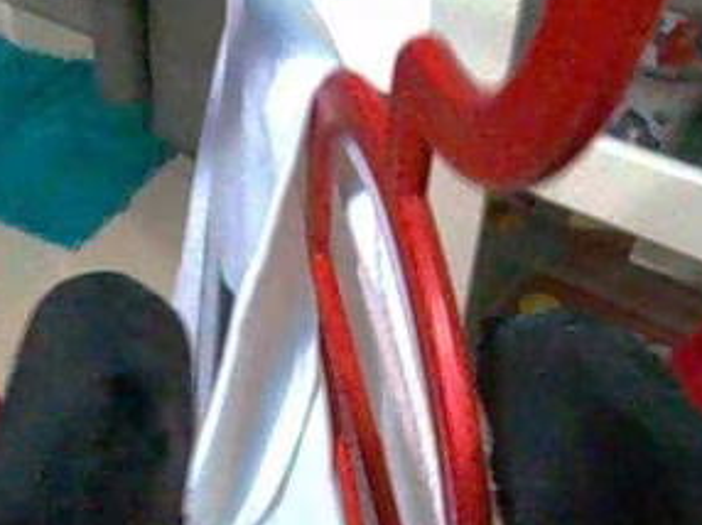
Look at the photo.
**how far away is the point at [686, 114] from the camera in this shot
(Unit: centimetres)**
It's about 80.8 cm away.

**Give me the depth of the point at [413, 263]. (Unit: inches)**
It's roughly 3.5 in from the lens.

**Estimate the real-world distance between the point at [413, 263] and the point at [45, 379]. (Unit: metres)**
It comes to 0.034 m.

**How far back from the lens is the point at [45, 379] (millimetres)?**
The point at [45, 379] sits about 75 mm away.

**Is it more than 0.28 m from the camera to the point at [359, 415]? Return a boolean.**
false

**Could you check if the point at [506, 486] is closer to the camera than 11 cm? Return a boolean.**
true

